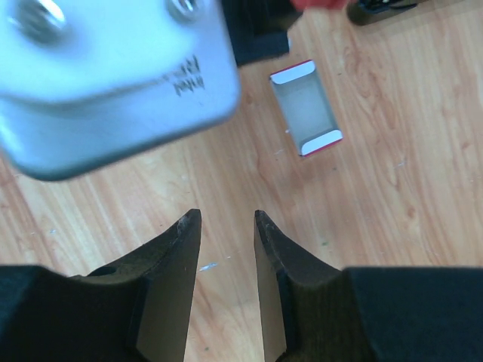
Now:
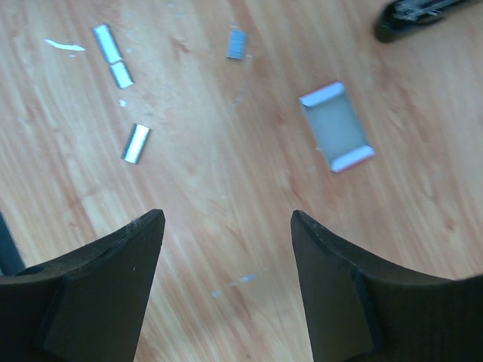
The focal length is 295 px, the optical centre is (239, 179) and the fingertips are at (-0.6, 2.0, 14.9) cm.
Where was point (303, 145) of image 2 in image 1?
[271, 126]
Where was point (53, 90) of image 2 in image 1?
out of view
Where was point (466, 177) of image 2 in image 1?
[427, 166]
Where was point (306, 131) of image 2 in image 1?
[276, 111]
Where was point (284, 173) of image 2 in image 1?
[250, 155]
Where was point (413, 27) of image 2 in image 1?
[385, 10]
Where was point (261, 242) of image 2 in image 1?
[224, 228]
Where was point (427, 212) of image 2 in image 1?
[390, 200]
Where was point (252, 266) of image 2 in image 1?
[214, 254]
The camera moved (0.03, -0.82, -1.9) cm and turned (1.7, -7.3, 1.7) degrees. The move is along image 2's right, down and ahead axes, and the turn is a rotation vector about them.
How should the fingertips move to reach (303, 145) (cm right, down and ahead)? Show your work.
Match in image 1: (271, 126)
Lens distortion: small
Corrected for the turn = (271, 126) rotated by (-1.7, 7.3, -1.7) degrees = (308, 132)
Disparity in y = 132 - 145 = -13 px
Pixels from centre = 132 - 179 = -47 px
Depth = (focal length * move down - pixels from centre * move ahead) / disparity = (295 * (-0.82) - (-47) * (-1.9)) / (-13) = (-241.9 - 89.3) / (-13) = -331.2 / (-13) = 25.5 cm
Right of the camera = (x - centre x) * depth / focal length = (303 - 239) * 25.5 / 295 = 5.5 cm
Down from the camera = (y - centre y) * depth / focal length = (145 - 179) * 25.5 / 295 = -2.9 cm
Offset = (right, down, depth) - fingertips = (5.5, -2.9, 25.5) - (-0.6, 2.0, 14.9) = (6.1, -4.9, 10.6) cm
Between the fingers? no
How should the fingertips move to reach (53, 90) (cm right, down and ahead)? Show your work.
Match in image 1: out of view, so can't triangulate
Depth ~ 25.8 cm
Right of the camera ~ -16.5 cm
Down from the camera ~ -7.8 cm
Offset = (right, down, depth) - fingertips = (-16.5, -7.8, 25.8) - (-0.6, 2.0, 14.9) = (-15.9, -9.8, 10.9) cm
Between the fingers? no
